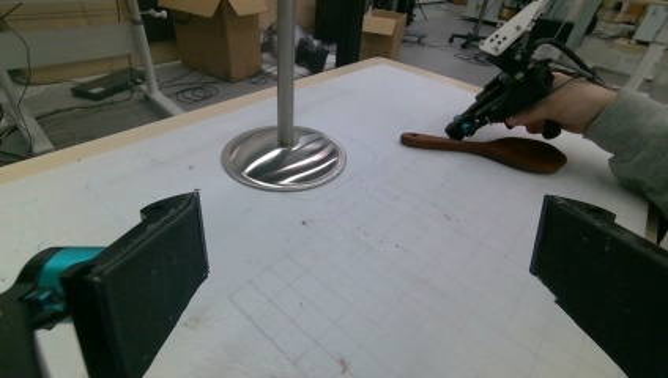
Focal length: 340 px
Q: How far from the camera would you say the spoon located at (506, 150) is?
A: Somewhere near 45.0 cm.
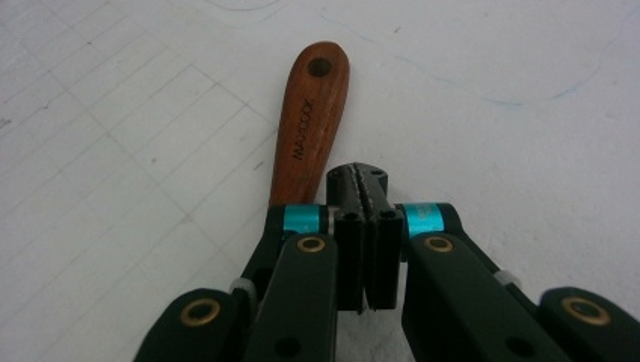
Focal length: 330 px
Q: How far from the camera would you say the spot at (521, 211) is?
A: Somewhere near 10.3 cm.
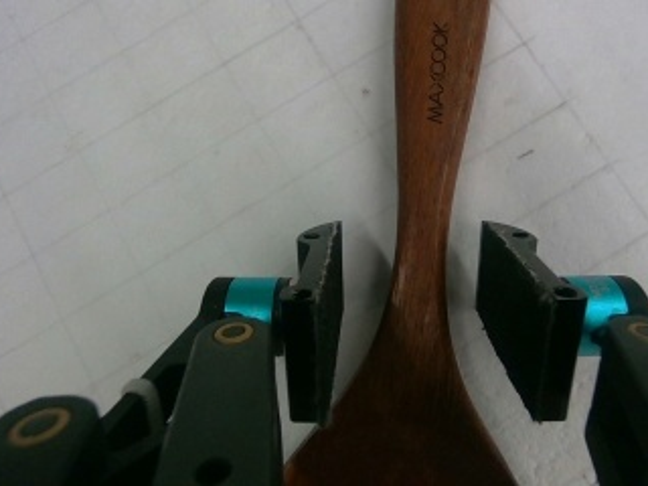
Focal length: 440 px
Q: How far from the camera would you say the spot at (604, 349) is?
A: Somewhere near 6.2 cm.
